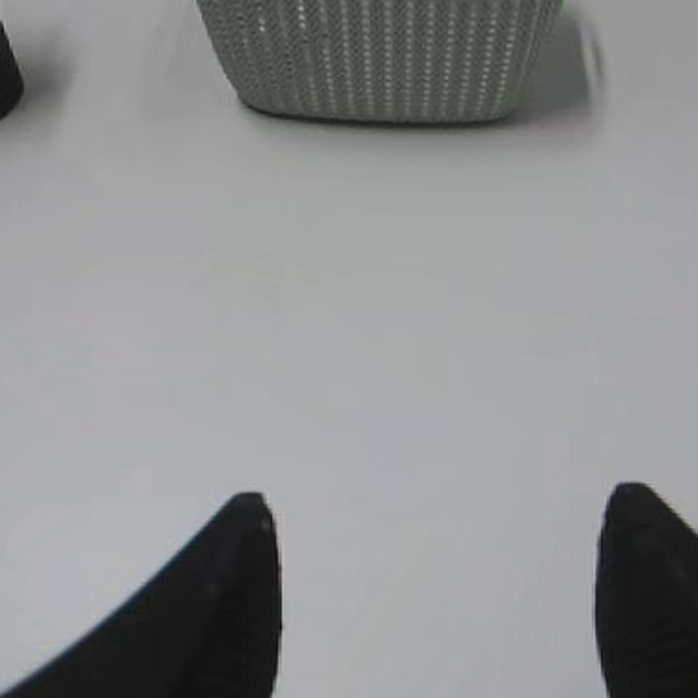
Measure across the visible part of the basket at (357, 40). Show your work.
Actual span ≈ 17.1 cm
Edge pixels: (211, 40), (544, 40)
Span in pixels = 544 − 211 = 333 px
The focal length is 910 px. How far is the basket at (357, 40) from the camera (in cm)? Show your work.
Distance = focal length × actual span ÷ span in pixels = 910 × 17.1 ÷ 333 = 46.7 cm
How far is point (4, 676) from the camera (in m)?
0.320
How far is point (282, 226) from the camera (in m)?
0.460
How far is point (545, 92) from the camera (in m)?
0.539
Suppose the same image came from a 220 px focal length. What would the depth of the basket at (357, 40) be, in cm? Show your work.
Distance = focal length × actual span ÷ span in pixels = 220 × 17.1 ÷ 333 = 11.3 cm
